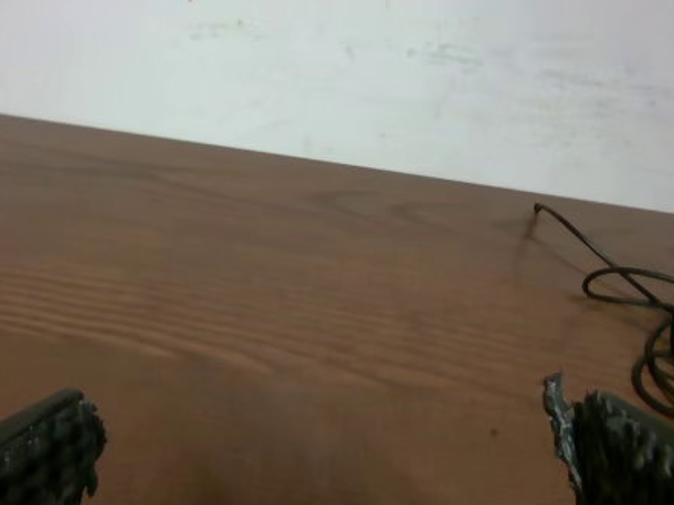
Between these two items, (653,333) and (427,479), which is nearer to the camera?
(427,479)

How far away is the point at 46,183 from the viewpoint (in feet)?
1.589

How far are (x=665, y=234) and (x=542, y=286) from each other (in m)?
0.236

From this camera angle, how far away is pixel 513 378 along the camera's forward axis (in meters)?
0.343

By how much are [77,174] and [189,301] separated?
0.790ft

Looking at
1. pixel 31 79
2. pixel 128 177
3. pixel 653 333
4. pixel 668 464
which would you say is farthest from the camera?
pixel 31 79

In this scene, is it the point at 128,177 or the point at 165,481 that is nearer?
the point at 165,481

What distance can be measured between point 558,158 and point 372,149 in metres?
0.225

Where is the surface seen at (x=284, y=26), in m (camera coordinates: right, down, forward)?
(-0.057, -0.246, 0.539)

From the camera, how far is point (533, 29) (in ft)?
1.724

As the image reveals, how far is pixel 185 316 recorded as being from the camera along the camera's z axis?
35.3 centimetres

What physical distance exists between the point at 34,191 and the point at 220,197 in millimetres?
172

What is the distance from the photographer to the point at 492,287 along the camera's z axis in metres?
0.432

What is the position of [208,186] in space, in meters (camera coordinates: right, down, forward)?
(-0.135, -0.069, 0.522)

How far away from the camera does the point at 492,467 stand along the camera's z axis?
282 millimetres

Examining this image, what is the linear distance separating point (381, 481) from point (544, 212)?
415 mm

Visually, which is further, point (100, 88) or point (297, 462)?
point (100, 88)

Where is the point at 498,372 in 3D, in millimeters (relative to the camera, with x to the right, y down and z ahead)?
(112, 83, 347)

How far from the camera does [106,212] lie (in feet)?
1.494

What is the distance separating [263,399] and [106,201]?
279 mm

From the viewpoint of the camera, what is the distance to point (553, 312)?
413mm

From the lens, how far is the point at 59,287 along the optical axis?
0.361 metres

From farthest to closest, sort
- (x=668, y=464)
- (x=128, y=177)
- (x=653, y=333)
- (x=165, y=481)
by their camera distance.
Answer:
1. (x=128, y=177)
2. (x=653, y=333)
3. (x=165, y=481)
4. (x=668, y=464)
